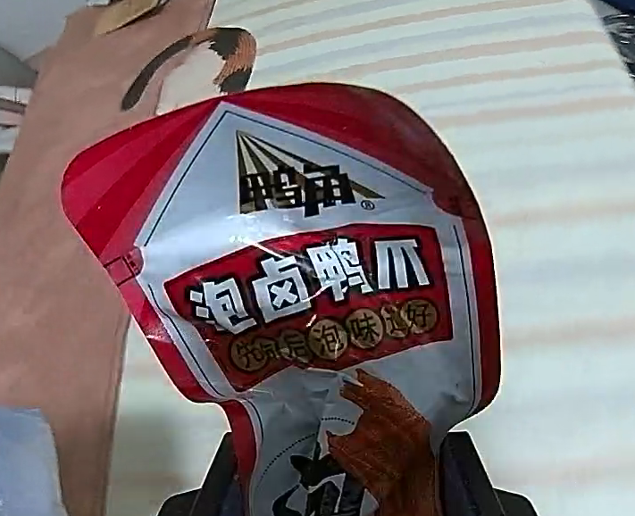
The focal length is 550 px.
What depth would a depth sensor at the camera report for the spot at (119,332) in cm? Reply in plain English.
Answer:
About 39.3 centimetres from the camera.
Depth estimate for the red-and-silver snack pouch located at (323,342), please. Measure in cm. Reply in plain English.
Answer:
Maybe 10.8 centimetres.
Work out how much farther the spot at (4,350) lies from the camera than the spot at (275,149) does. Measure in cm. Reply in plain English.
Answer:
33.0 centimetres more distance.
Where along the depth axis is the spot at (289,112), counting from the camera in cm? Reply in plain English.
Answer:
About 10.2 centimetres from the camera.
